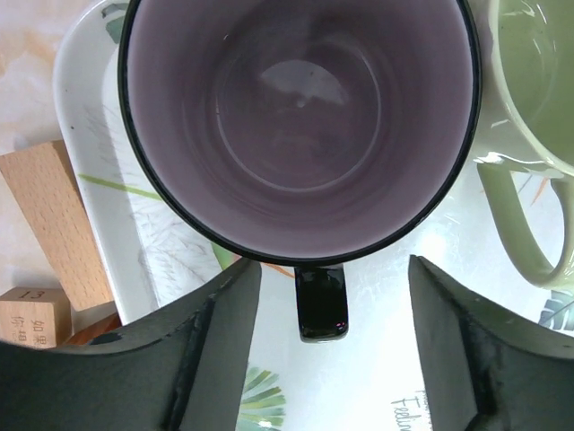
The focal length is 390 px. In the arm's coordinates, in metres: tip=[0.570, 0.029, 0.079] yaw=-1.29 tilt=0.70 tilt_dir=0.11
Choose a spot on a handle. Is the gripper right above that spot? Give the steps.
Handle: at (320, 282)
Going straight down, the gripper lands at: (333, 265)
Error right in the image ~ -0.007 m
Error up in the image ~ 0.000 m
Image right, in the arm's axes = (cos(yaw), sin(yaw)) = (cos(-1.29), sin(-1.29)) = (0.277, -0.961)
Image up, in the arm's axes = (-sin(yaw), cos(yaw)) = (0.961, 0.277)
Move = error right * image right + error up * image up = -0.007 * (0.277, -0.961) + 0.000 * (0.961, 0.277) = (-0.002, 0.007) m
New position = tip + move = (0.570, 0.029) + (-0.002, 0.007) = (0.568, 0.036) m
Length of the move = sqrt((-0.002)**2 + 0.007**2) = 0.007 m
Lined up (within 0.02 m)? 0.007 < 0.02, so yes
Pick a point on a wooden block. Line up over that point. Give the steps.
Wooden block: at (35, 168)
Going straight down, the gripper lands at: (333, 265)
Error right in the image ~ -0.123 m
Error up in the image ~ 0.036 m
Image right, in the arm's axes = (cos(yaw), sin(yaw)) = (cos(-1.29), sin(-1.29)) = (0.277, -0.961)
Image up, in the arm's axes = (-sin(yaw), cos(yaw)) = (0.961, 0.277)
Move = error right * image right + error up * image up = -0.123 * (0.277, -0.961) + 0.036 * (0.961, 0.277) = (0.001, 0.128) m
New position = tip + move = (0.570, 0.029) + (0.001, 0.128) = (0.571, 0.157) m
Length of the move = sqrt(0.001**2 + 0.128**2) = 0.128 m
Lined up before moving (within 0.02 m)? 0.128 >= 0.02, so no
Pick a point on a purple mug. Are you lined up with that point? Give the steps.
Purple mug: at (302, 101)
Going straight down, the gripper lands at: (333, 265)
Error right in the image ~ -0.010 m
Error up in the image ~ 0.064 m
Image right, in the arm's axes = (cos(yaw), sin(yaw)) = (cos(-1.29), sin(-1.29)) = (0.277, -0.961)
Image up, in the arm's axes = (-sin(yaw), cos(yaw)) = (0.961, 0.277)
Move = error right * image right + error up * image up = -0.010 * (0.277, -0.961) + 0.064 * (0.961, 0.277) = (0.059, 0.027) m
New position = tip + move = (0.570, 0.029) + (0.059, 0.027) = (0.629, 0.056) m
Length of the move = sqrt(0.059**2 + 0.027**2) = 0.065 m
Lined up (within 0.02 m)? 0.065 >= 0.02, so no
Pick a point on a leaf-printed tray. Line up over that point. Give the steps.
Leaf-printed tray: at (342, 381)
Going straight down, the gripper lands at: (333, 265)
Error right in the image ~ 0.011 m
Error up in the image ~ -0.083 m
Image right, in the arm's axes = (cos(yaw), sin(yaw)) = (cos(-1.29), sin(-1.29)) = (0.277, -0.961)
Image up, in the arm's axes = (-sin(yaw), cos(yaw)) = (0.961, 0.277)
Move = error right * image right + error up * image up = 0.011 * (0.277, -0.961) + (-0.083) * (0.961, 0.277) = (-0.077, -0.034) m
New position = tip + move = (0.570, 0.029) + (-0.077, -0.034) = (0.493, -0.005) m
Length of the move = sqrt((-0.077)**2 + (-0.034)**2) = 0.084 m
Lined up before moving (within 0.02 m)? 0.084 >= 0.02, so no
